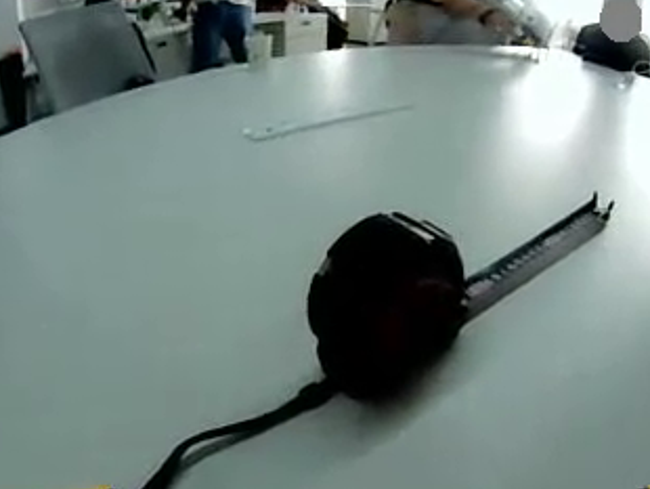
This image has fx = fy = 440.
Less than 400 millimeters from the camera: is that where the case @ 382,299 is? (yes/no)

Yes.

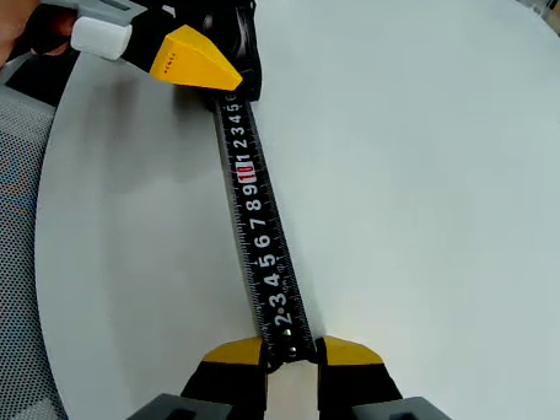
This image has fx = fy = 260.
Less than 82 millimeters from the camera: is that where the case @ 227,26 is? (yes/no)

No.

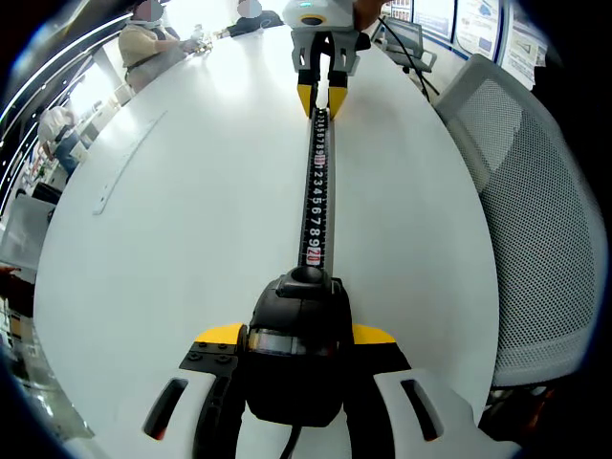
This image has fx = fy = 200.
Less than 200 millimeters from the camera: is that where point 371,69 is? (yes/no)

No.

